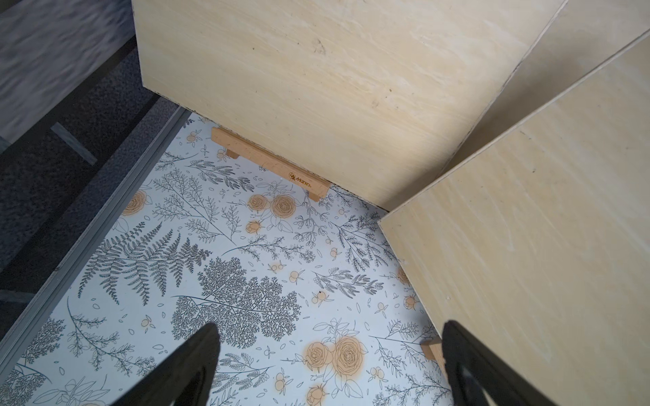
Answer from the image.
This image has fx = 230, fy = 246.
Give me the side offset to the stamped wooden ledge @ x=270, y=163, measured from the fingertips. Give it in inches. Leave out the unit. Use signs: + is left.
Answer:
+3.3
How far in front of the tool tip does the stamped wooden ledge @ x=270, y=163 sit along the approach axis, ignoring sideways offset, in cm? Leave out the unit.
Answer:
26.3
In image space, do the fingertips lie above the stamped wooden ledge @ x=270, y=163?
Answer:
no
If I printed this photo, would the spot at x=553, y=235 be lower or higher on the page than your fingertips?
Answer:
higher
